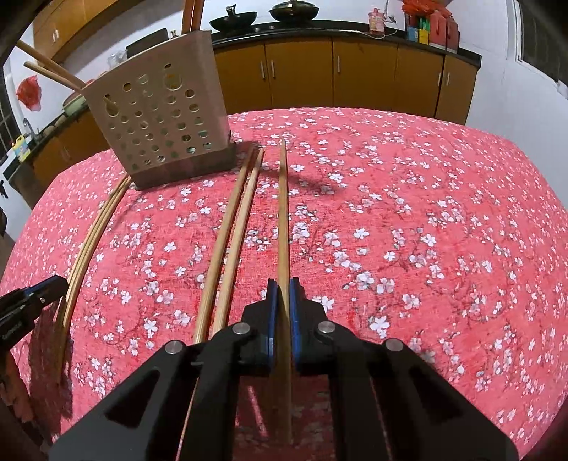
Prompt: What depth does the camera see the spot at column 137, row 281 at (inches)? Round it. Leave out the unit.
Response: 6

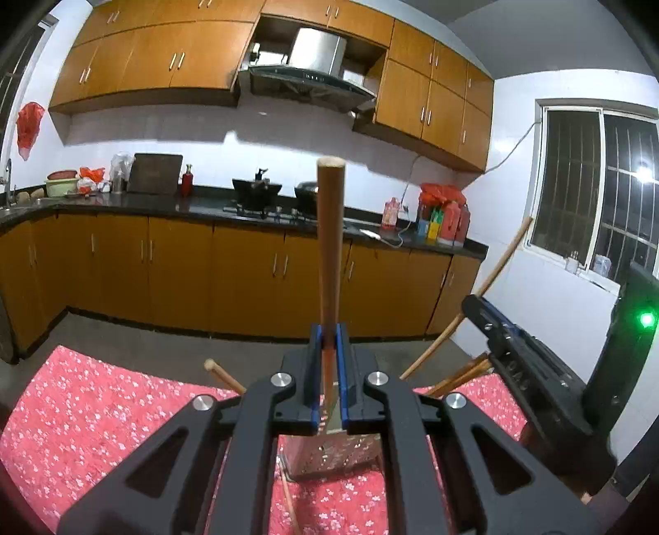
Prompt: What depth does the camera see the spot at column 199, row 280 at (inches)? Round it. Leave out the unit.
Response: 50

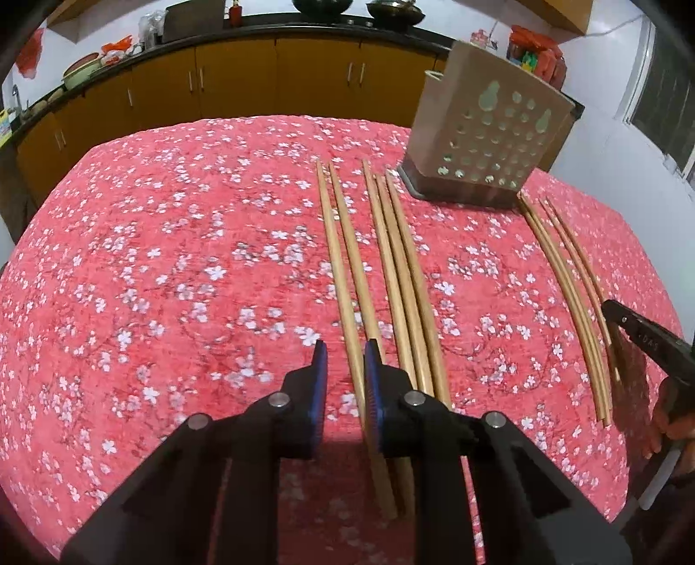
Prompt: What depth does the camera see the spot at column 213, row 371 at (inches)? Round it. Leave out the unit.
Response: 5

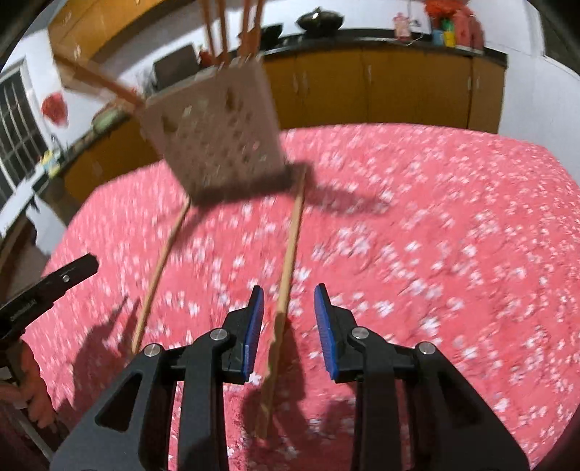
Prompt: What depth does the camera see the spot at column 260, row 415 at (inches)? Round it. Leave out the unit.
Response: 4

